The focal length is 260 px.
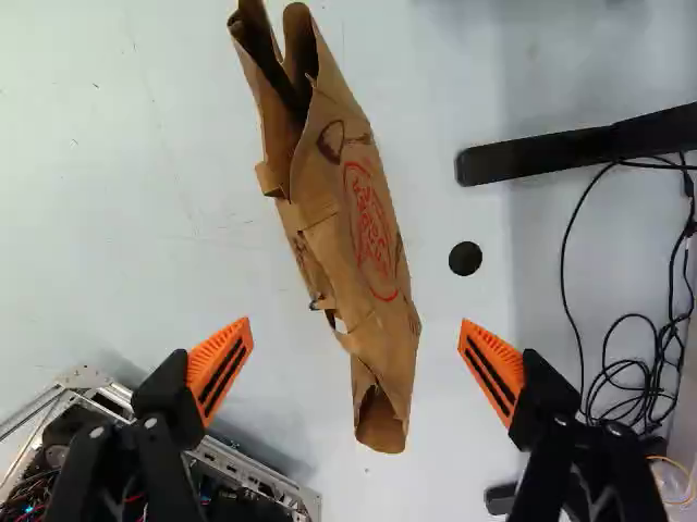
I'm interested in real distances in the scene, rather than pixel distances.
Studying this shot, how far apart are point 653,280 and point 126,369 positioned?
47.18 inches

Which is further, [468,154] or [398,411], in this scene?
[468,154]

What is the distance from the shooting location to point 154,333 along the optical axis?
0.490 meters

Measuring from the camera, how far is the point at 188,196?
44.2 cm

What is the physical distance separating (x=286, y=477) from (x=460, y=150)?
2.479 ft

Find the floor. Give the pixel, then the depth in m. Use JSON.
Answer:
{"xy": [132, 218], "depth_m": 0.439}

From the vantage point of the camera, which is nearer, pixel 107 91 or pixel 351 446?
pixel 107 91

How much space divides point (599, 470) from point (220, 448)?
615mm

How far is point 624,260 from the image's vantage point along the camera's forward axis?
0.592 metres

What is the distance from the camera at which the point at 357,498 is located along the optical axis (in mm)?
648

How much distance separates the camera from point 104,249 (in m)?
0.444

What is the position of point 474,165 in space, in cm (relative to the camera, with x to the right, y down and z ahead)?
(21.3, -19.3, 47.3)

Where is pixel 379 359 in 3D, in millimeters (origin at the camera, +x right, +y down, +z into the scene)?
(20, 79, 235)

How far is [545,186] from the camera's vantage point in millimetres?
526

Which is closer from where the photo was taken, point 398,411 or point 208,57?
point 398,411

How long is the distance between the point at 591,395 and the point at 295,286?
0.822m

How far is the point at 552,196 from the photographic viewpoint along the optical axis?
53.3 centimetres

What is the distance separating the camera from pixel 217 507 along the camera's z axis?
19.06 inches
